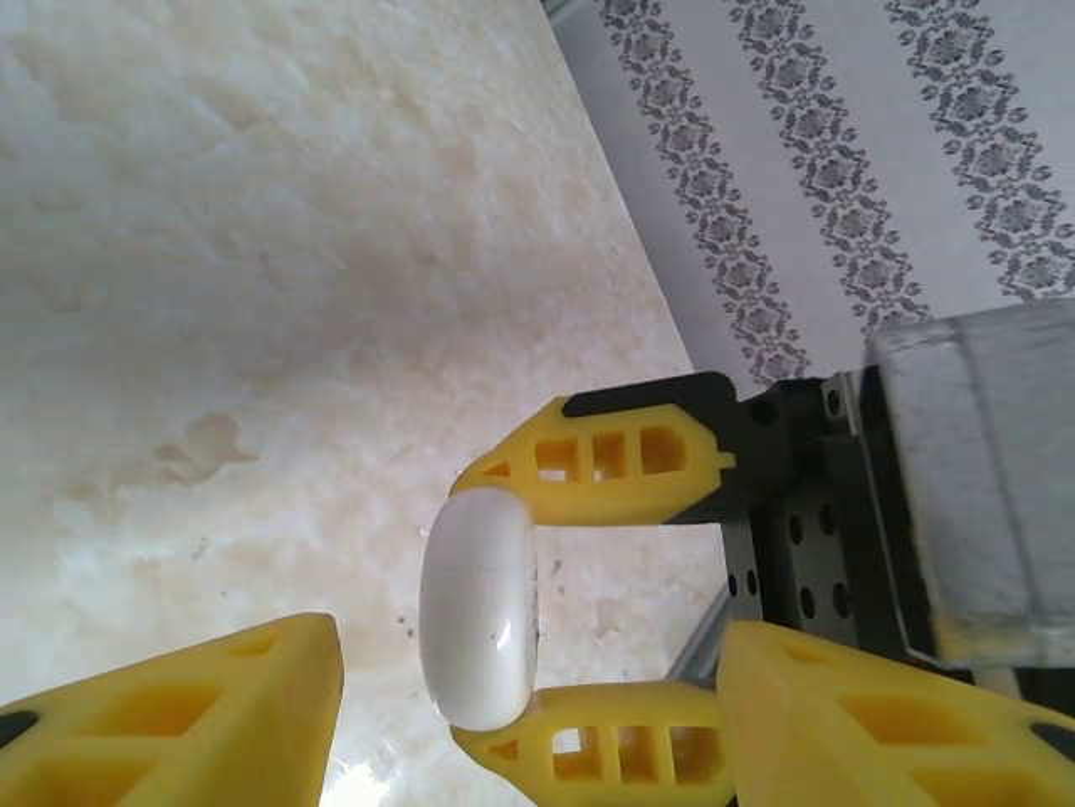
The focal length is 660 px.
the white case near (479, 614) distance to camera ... 122 mm
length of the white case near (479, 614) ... 47 mm
